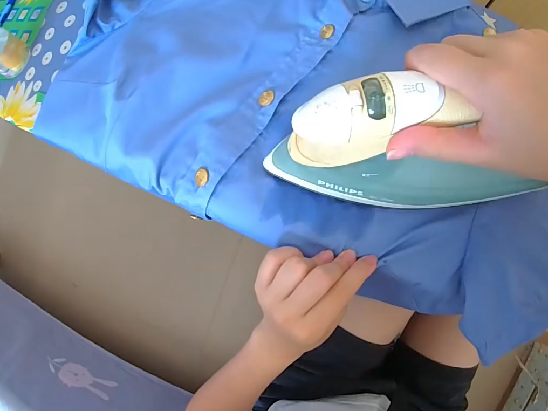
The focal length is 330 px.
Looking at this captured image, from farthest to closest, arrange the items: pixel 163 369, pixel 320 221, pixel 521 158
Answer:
pixel 163 369 > pixel 320 221 > pixel 521 158

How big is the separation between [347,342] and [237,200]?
244mm

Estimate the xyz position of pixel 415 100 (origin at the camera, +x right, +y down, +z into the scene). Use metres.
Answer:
(0.069, -0.052, 0.146)

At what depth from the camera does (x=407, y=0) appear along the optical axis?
241mm

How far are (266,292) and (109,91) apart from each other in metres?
0.223

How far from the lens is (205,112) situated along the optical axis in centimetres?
26.5

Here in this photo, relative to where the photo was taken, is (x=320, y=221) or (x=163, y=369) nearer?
(x=320, y=221)

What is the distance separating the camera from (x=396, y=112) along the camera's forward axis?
151 mm

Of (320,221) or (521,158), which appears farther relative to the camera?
(320,221)

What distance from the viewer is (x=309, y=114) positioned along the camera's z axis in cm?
17.1

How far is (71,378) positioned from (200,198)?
0.542m

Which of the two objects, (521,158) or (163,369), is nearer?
(521,158)

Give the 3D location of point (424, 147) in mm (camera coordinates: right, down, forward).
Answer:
(74, -29, 150)

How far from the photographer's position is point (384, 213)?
0.821 feet

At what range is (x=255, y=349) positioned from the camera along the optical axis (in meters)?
0.297

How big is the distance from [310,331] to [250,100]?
0.188 m

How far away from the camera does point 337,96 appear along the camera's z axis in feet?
0.521

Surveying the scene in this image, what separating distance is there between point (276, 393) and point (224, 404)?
11.4 centimetres

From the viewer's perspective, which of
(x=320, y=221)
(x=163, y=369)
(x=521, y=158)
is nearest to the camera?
(x=521, y=158)

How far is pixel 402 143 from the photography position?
0.512 feet

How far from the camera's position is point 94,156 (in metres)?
0.276

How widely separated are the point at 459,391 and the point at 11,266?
4.185ft

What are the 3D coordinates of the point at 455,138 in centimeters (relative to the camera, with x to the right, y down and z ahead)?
(8.8, -3.4, 14.3)
